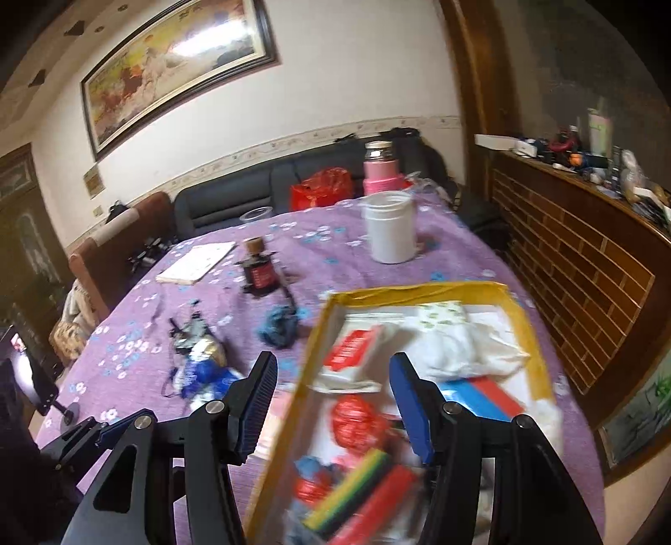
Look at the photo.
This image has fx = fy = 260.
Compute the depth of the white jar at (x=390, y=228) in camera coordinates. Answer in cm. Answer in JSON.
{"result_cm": 38.9}
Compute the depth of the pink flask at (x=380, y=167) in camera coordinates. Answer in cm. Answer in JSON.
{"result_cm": 47.8}
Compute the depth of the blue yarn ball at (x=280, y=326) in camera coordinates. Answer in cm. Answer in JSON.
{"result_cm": 31.2}
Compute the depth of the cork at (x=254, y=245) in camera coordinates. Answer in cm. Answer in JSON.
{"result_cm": 40.0}
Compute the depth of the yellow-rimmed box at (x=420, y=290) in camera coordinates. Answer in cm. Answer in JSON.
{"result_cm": 29.9}
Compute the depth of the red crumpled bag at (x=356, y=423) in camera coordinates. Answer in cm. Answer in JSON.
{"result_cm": 19.2}
